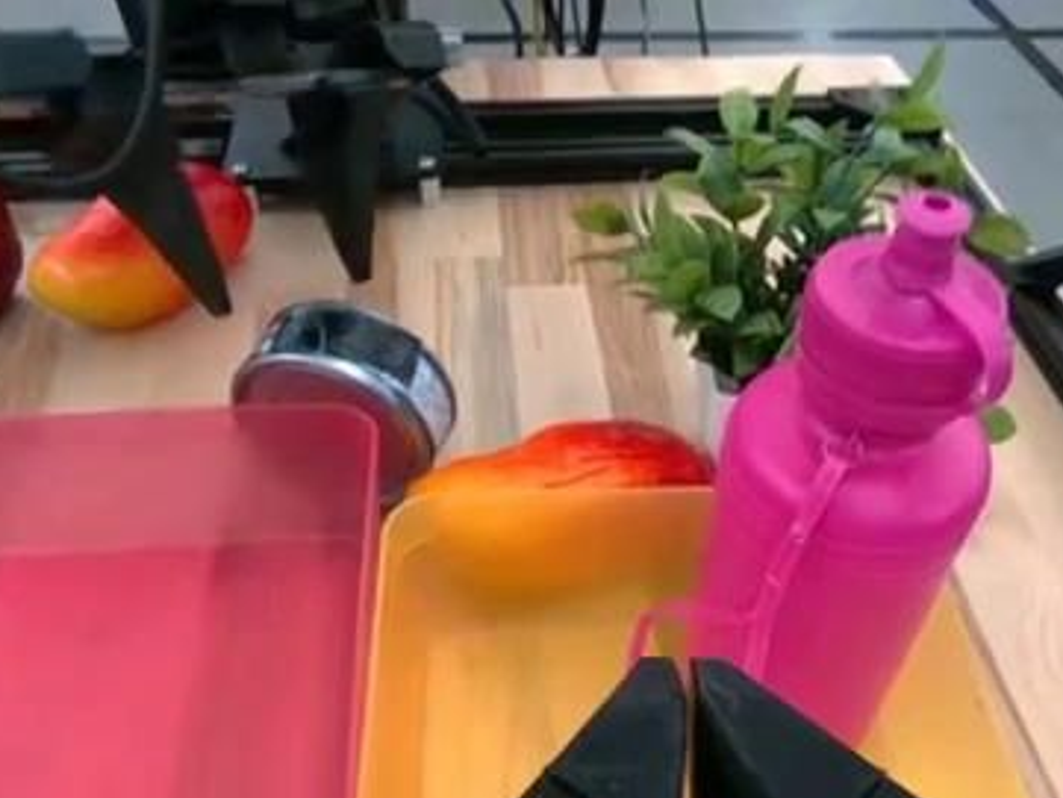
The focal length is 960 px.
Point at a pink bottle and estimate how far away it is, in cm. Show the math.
Location: (858, 502)
Endpoints: (747, 389), (982, 512)
Apparent size = sqrt((982 - 747)**2 + (512 - 389)**2) = 265 px
Actual size ~ 7.0 cm
Depth = focal length * actual size / apparent size = 960 * 7.0 / 265 = 25.4 cm
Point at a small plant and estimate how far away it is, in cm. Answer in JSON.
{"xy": [755, 216], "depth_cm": 34.9}
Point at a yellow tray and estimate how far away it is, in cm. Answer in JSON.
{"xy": [504, 705], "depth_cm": 35.4}
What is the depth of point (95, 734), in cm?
33.8
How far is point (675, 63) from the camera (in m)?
0.700
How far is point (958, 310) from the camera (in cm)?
21.3
